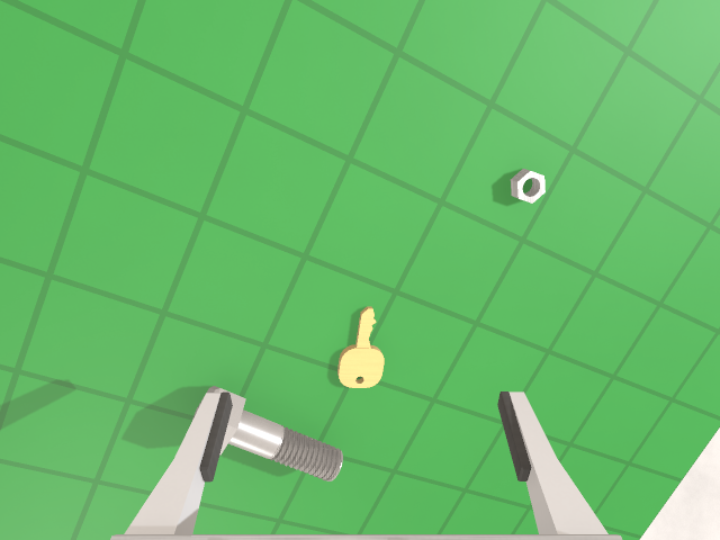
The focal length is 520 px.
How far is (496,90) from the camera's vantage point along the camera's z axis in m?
0.219

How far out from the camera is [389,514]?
0.284 metres

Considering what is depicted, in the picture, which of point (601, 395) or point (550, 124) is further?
point (601, 395)

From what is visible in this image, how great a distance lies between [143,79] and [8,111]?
0.048 m

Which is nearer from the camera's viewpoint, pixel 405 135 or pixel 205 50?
pixel 205 50

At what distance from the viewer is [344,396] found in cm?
25.4

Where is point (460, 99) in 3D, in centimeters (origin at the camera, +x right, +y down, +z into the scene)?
(4.2, -7.1, 21.7)

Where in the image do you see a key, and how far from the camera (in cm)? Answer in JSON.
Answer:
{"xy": [361, 357], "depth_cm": 24.4}

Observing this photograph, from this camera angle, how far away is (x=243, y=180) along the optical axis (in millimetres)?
211

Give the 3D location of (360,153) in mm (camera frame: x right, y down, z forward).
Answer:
(0, -48, 216)

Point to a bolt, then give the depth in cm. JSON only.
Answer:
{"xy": [278, 442], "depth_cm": 23.3}

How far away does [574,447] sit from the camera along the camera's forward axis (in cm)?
29.5

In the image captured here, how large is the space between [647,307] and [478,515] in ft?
0.484

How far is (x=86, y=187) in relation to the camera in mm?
200

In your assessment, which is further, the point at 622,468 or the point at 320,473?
the point at 622,468

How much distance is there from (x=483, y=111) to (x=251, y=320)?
0.134m

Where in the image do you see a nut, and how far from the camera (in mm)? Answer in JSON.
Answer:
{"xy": [533, 191], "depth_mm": 234}

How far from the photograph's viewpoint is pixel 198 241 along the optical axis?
0.706 ft

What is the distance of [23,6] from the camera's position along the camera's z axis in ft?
0.582

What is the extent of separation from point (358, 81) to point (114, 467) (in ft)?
0.667
